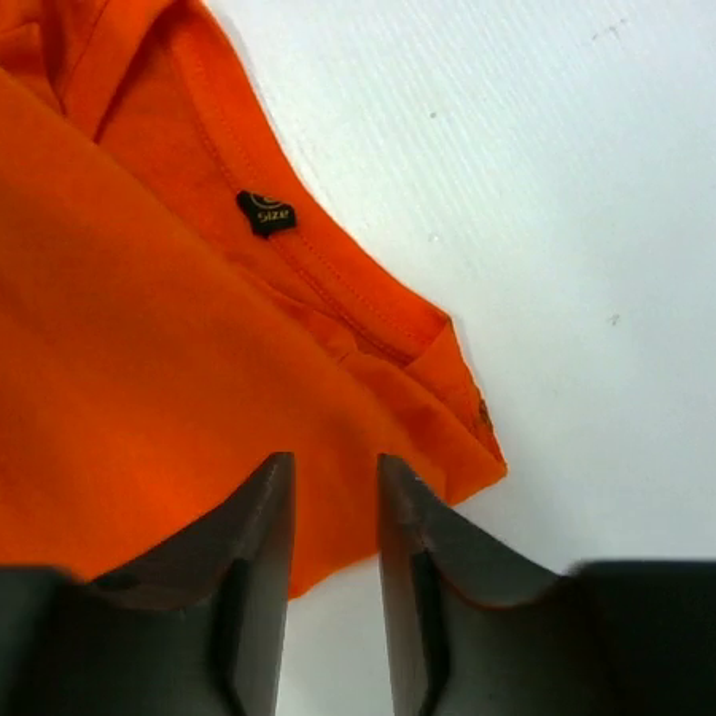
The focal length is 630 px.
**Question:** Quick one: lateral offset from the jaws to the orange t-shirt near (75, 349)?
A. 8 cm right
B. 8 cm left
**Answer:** B. 8 cm left

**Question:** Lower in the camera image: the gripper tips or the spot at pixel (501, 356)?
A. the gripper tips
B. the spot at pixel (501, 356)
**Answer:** A. the gripper tips

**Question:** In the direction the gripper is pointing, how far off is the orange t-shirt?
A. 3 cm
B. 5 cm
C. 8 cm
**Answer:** B. 5 cm

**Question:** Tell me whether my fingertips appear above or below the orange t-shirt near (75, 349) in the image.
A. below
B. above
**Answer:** A. below

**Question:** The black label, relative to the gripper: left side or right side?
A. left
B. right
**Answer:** A. left

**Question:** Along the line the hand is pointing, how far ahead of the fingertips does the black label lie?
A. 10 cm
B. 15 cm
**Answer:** A. 10 cm

